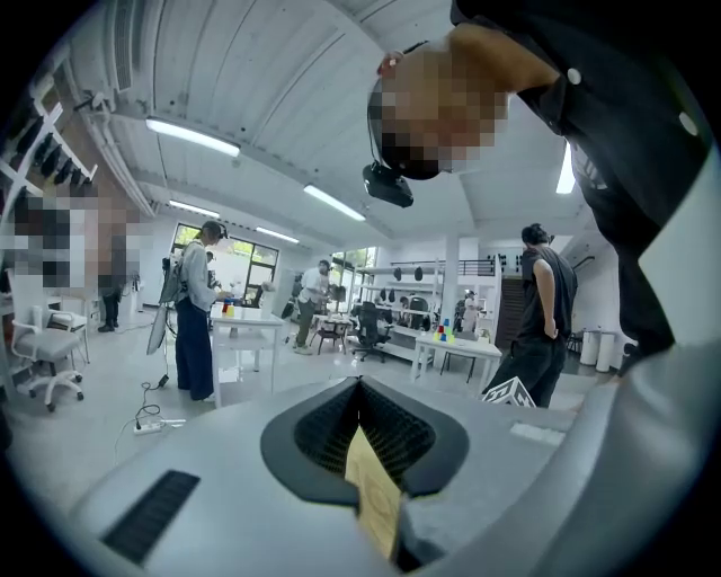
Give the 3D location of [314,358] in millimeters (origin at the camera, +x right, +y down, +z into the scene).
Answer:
(-692, 1126, 2644)

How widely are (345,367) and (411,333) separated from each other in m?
1.35

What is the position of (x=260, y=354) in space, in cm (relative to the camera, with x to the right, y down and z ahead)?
(-149.6, 99.4, 234.9)

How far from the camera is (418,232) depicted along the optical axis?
3622 mm

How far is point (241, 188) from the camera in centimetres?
264.3

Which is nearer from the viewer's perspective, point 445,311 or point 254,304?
point 445,311

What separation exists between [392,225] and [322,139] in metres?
2.51

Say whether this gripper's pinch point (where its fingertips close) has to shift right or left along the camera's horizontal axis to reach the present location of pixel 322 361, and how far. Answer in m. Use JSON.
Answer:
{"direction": "left", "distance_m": 0.563}

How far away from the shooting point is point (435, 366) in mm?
2820

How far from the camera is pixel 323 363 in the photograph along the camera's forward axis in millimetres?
2544

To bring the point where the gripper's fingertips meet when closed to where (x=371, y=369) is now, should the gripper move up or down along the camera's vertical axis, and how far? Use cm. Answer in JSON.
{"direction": "down", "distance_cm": 121.9}

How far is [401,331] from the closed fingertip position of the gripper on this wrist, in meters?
3.14

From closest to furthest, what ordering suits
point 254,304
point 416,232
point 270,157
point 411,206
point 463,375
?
point 270,157 < point 463,375 < point 411,206 < point 416,232 < point 254,304

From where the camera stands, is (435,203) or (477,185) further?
(435,203)

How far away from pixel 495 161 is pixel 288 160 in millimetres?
2738

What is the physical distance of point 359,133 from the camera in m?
1.51

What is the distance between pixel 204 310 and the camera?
3.535 feet

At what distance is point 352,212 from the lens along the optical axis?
108.16 inches

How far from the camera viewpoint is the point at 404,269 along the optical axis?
327.0 cm

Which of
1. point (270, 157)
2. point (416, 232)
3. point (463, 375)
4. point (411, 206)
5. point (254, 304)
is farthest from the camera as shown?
point (254, 304)

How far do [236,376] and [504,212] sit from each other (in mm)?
4695

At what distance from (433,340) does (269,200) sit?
12.600ft

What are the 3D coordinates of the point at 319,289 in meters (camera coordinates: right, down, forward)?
(-0.623, -0.028, 2.770)

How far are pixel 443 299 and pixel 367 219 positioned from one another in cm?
223.4

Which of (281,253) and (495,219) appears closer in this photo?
(495,219)

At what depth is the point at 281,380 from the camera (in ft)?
5.82

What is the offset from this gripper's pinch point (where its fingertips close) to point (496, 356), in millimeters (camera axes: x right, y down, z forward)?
(1150, 496, 1015)
